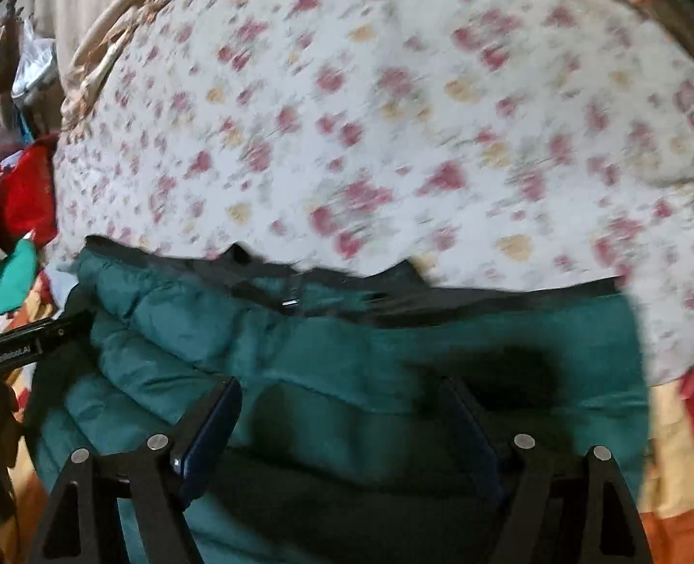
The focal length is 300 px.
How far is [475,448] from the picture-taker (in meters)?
0.07

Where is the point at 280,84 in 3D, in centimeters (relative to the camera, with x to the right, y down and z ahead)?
(-6.4, -19.8, 24.7)

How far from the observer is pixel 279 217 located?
0.27 metres

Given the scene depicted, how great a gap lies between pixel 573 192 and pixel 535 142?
0.06 m

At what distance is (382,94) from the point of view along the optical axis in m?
0.22

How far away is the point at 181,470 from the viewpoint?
5.8cm

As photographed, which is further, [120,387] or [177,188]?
[177,188]

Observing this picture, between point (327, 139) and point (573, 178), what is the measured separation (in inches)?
9.06

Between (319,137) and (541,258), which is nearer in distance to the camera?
(541,258)

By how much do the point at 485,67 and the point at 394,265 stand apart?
20.1cm

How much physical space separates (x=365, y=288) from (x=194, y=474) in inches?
7.04

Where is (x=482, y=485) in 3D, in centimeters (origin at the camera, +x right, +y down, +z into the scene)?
(4.0, 5.7, 6.5)

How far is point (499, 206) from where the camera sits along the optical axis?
0.22m

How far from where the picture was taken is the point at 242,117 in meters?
0.27

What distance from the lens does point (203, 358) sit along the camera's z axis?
149 millimetres

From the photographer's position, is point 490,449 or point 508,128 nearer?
point 490,449

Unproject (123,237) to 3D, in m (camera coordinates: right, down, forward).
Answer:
(-0.337, -0.073, 0.359)

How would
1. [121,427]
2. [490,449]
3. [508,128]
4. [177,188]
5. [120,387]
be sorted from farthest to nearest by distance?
[177,188]
[508,128]
[120,387]
[121,427]
[490,449]

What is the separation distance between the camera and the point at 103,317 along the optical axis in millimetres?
174

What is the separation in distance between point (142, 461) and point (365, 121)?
0.27m

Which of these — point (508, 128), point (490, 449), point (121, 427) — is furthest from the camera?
point (508, 128)

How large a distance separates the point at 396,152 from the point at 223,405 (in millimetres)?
228

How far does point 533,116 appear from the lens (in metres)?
0.20
